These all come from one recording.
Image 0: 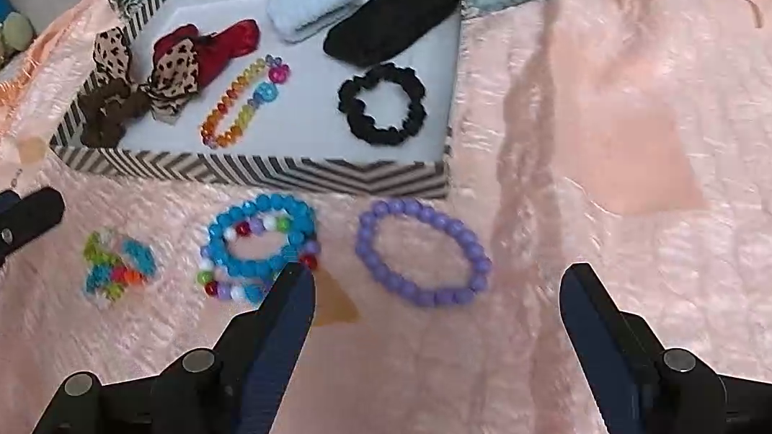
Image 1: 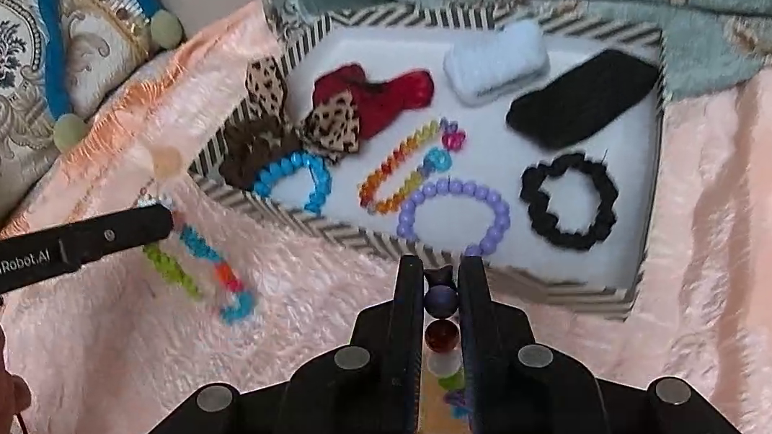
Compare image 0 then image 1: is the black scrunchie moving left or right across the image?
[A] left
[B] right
B
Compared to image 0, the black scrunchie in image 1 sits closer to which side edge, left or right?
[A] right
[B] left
A
